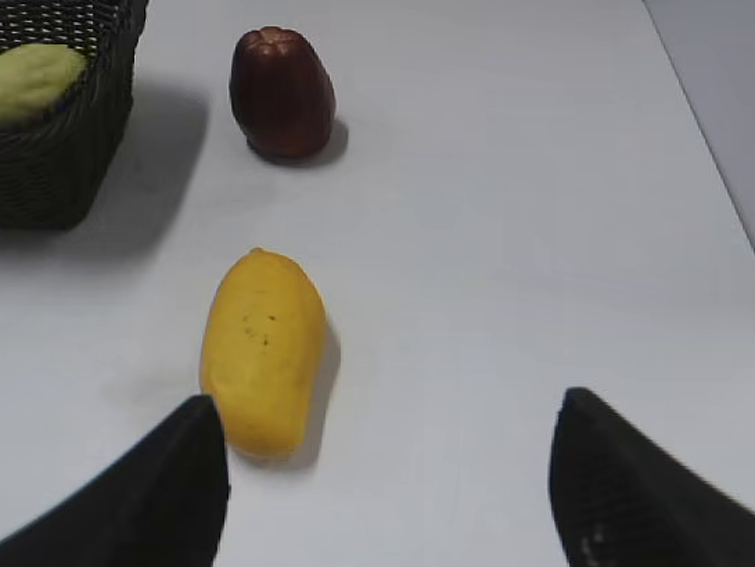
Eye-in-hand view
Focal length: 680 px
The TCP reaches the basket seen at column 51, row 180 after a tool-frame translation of 19.9 centimeters left, 2.7 centimeters down and 31.0 centimeters forward.
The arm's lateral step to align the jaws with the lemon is 23.6 centimeters left.
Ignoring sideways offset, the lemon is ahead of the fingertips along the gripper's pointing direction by 37.7 centimeters.
